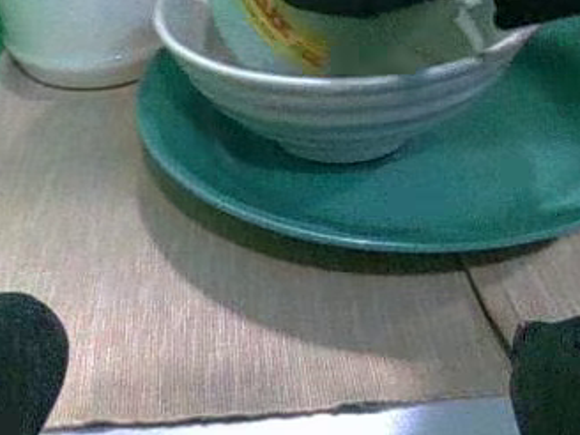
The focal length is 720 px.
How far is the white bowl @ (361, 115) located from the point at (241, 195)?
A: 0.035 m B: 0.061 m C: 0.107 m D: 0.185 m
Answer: B
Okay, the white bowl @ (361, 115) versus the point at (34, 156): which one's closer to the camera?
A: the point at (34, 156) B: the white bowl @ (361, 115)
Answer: B
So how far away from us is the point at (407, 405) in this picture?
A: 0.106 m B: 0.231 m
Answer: B
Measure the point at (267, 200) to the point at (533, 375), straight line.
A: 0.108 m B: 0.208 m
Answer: B
